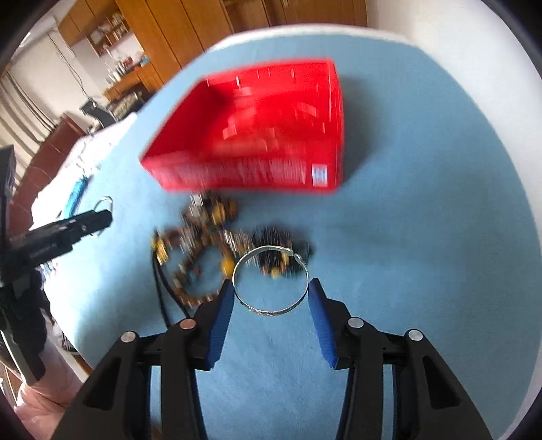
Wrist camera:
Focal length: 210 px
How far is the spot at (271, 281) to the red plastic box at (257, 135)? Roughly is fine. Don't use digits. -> eight inches
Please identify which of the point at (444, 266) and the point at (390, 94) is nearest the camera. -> the point at (444, 266)
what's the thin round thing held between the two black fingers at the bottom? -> a thin ring, like a bangle
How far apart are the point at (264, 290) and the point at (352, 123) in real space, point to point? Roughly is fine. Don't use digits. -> ten inches
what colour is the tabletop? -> greyish blue
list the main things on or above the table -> red box, pile of jewellery, thin rings, black grippers
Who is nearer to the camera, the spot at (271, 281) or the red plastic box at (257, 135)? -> the spot at (271, 281)
